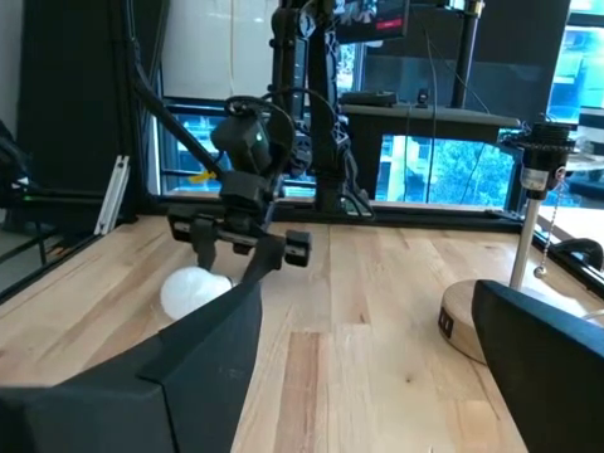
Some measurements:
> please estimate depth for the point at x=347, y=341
About 412 millimetres from the camera.
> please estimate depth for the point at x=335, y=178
About 744 millimetres from the camera.
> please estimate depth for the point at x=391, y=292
About 514 millimetres from the camera.
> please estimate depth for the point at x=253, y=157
About 516 millimetres from the camera.
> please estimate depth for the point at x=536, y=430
About 75 millimetres from the camera.
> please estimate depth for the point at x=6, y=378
About 354 millimetres from the camera.
